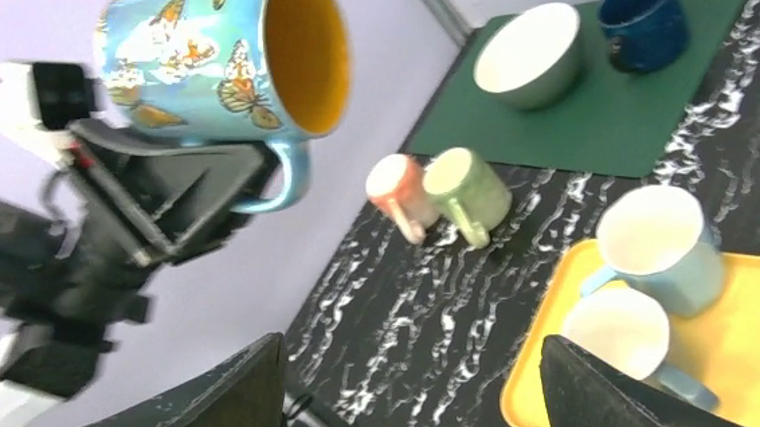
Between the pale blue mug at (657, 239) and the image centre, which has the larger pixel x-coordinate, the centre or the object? the object
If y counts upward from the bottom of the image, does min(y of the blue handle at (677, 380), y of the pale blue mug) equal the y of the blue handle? yes
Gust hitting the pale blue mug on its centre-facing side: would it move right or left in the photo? right
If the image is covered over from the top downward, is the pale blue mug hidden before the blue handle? yes
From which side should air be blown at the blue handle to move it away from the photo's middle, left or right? left
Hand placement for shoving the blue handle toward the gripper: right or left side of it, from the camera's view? right
